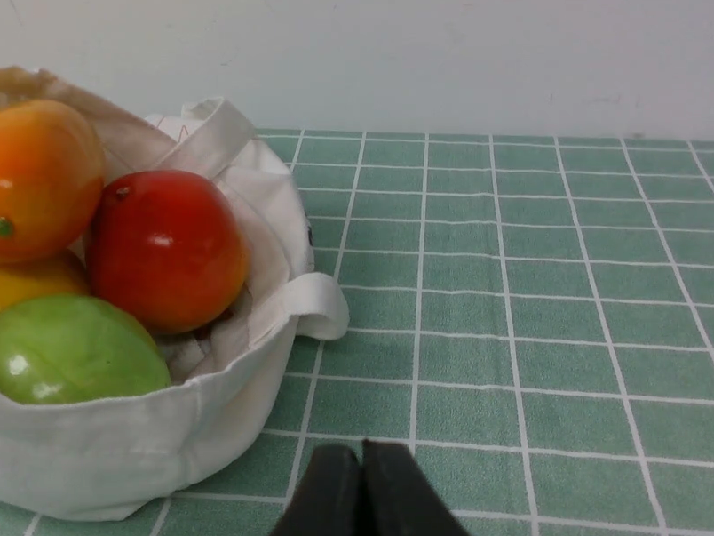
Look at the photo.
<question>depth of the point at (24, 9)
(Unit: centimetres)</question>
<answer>61.4 centimetres.</answer>
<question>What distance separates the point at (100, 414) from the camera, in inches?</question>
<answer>9.7 inches.</answer>
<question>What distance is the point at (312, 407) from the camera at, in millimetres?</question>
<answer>370 millimetres.</answer>
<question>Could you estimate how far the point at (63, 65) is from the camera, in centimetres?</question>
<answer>63.8 centimetres.</answer>
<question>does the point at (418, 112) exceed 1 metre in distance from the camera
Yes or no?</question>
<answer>No.</answer>
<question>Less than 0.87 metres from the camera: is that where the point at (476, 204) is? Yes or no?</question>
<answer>Yes.</answer>
